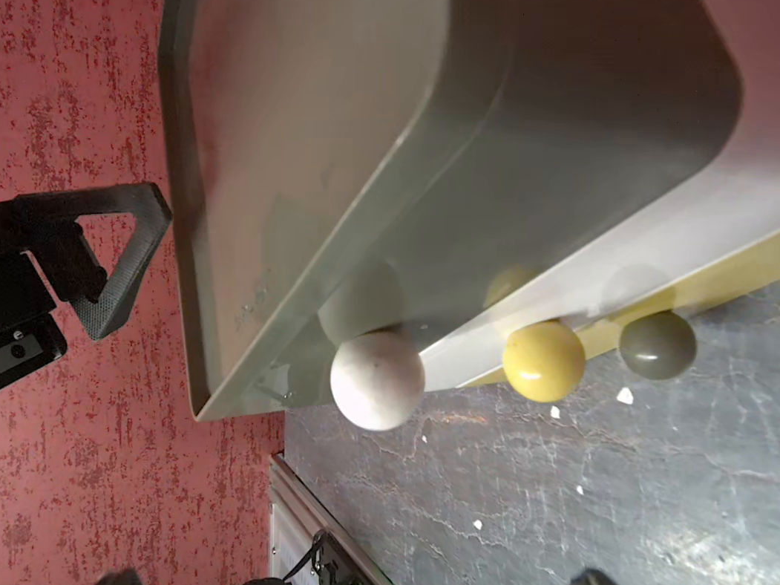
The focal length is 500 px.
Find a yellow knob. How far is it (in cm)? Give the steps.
Pixel: (542, 360)
Edges: (507, 377), (581, 347)
Size in pixels = sqrt((581 - 507)^2 + (377 - 347)^2) = 80 px
Real size ≈ 2.7 cm
Depth = focal length * real size / size in pixels = 500 * 2.7 / 80 = 16.9 cm
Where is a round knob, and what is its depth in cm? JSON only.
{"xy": [657, 341], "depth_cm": 20.9}
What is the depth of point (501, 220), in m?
0.096
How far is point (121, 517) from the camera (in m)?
0.715
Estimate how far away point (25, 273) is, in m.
0.222
